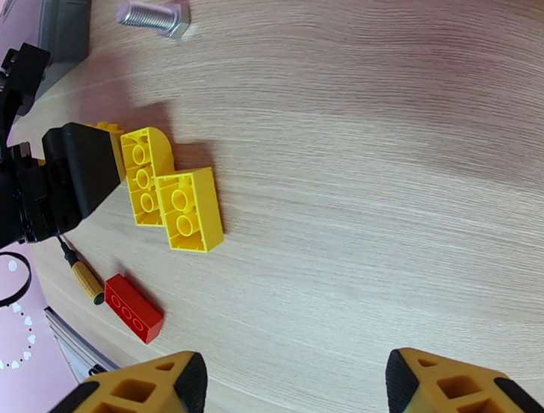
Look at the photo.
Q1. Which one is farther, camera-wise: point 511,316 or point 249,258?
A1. point 249,258

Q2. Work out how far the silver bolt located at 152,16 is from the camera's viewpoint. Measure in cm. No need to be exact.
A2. 15

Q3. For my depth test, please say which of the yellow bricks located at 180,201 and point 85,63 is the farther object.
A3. point 85,63

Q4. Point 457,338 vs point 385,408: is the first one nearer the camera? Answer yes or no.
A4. yes

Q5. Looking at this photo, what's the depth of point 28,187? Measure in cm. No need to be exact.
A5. 14

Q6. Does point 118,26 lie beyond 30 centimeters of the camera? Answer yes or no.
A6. no

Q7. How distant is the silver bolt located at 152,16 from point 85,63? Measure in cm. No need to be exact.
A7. 14

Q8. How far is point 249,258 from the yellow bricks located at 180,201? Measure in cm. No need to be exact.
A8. 6

